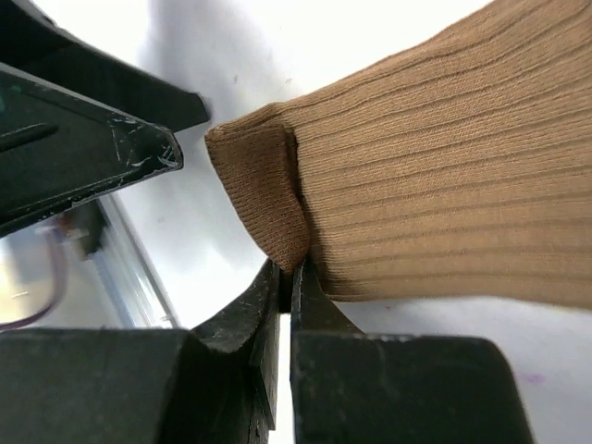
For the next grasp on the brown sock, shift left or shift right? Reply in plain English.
Relative to the gripper, the brown sock is on the right.
